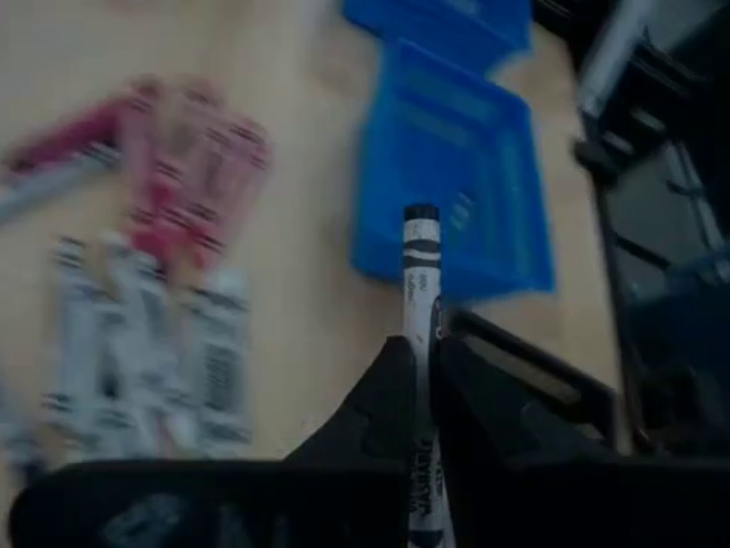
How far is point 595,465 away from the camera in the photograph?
4.0 centimetres

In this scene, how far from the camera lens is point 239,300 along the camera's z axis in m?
0.242

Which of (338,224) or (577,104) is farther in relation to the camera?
(577,104)

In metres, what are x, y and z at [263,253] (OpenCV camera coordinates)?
(-0.054, -0.011, 0.266)

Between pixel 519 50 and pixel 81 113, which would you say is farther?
pixel 519 50

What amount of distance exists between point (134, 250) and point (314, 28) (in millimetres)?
230

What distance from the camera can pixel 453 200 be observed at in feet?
1.138

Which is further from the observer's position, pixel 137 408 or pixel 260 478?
pixel 137 408

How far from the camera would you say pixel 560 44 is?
545 millimetres

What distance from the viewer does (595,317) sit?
0.366m

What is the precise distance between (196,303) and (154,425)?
0.186 ft

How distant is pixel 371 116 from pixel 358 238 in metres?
0.089

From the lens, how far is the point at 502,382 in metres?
0.082

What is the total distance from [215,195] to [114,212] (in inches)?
1.90

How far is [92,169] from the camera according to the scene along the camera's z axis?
23.8 centimetres

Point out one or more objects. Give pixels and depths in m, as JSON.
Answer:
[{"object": "grey-white crayon", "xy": [420, 306], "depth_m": 0.100}]

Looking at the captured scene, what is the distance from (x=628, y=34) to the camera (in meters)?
0.488

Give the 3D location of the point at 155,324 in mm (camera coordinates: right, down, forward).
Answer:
(-92, 22, 218)
